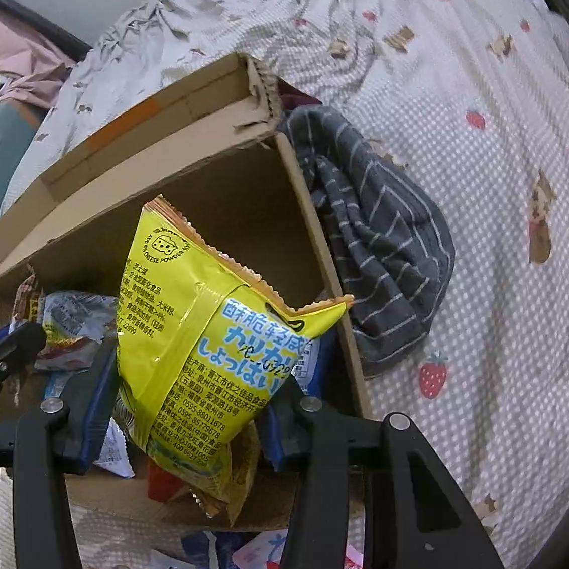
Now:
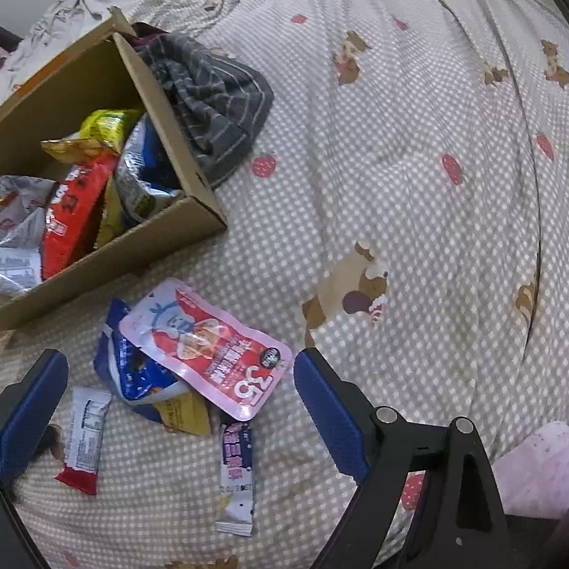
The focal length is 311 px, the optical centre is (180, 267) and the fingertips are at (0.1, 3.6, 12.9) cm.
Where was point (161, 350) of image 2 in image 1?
out of view
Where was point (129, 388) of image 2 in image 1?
out of view
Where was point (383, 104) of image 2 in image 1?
[563, 304]
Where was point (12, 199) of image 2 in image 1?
[83, 344]
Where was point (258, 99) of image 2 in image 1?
[444, 269]
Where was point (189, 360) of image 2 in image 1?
out of view
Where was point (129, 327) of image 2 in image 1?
[243, 558]
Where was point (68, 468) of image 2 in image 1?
out of view
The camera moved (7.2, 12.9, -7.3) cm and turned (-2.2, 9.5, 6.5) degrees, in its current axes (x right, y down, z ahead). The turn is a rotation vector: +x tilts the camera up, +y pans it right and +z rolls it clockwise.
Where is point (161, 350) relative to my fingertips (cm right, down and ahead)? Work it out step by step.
Same point in image 1: out of view, so can't triangulate
Estimated depth ≈ 20.1 cm
Right of the camera = (x - centre x) × depth / focal length = (161 - 180) × 20.1 / 311 = -1.2 cm
Down from the camera = (y - centre y) × depth / focal length = (350 - 267) × 20.1 / 311 = 5.4 cm
From the fingertips = (right, down, depth) - fingertips = (-1.2, 5.4, 20.1) - (0.1, 3.6, 12.9) = (-1.3, 1.8, 7.2) cm
Would closing now pinch that exact spot? no
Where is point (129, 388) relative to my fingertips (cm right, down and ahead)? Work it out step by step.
Same point in image 1: out of view, so can't triangulate
Estimated depth ≈ 18.9 cm
Right of the camera ≈ -3.3 cm
Down from the camera ≈ 7.8 cm
From the fingertips = (right, down, depth) - fingertips = (-3.3, 7.8, 18.9) - (0.1, 3.6, 12.9) = (-3.4, 4.2, 6.0) cm
Would closing now pinch that exact spot? no
